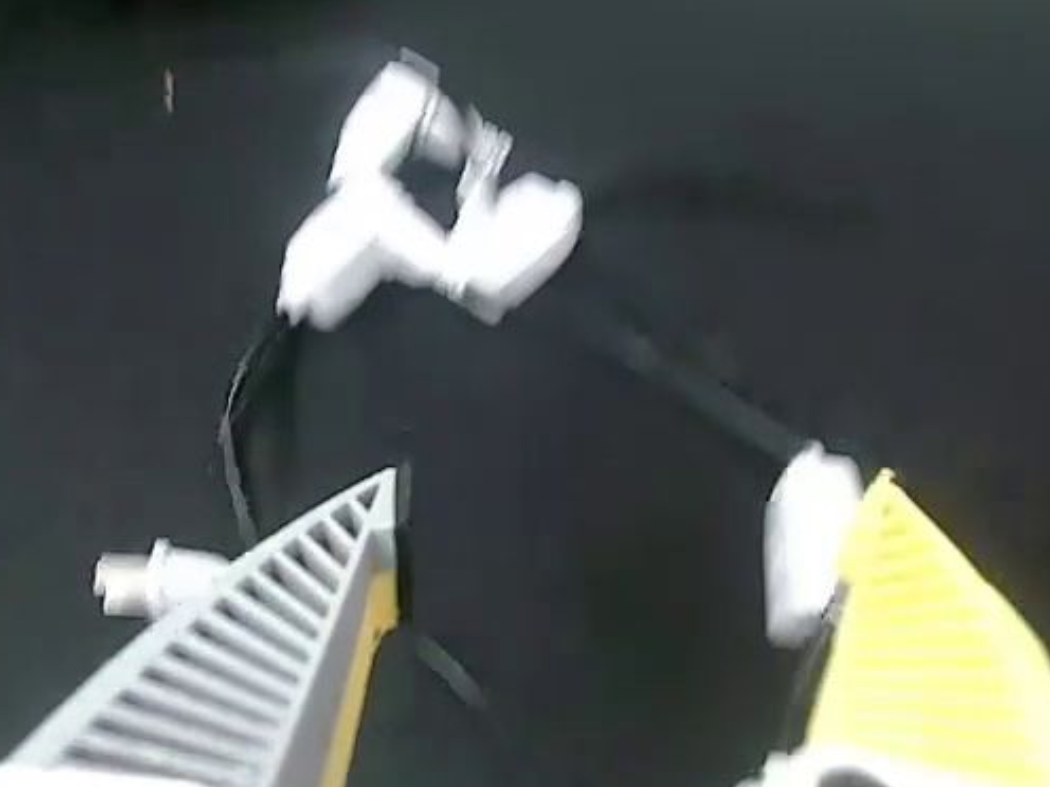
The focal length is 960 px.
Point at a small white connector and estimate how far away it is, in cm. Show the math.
Pixel: (136, 587)
Endpoints: (96, 594), (228, 561)
Size in pixels = √((228 - 96)² + (594 - 561)²) = 136 px
Actual size ≈ 3.8 cm
Distance = focal length × actual size / size in pixels = 960 × 3.8 / 136 = 26.8 cm
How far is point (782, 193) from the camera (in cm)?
37.5
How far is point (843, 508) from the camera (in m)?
0.28
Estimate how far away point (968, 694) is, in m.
0.09
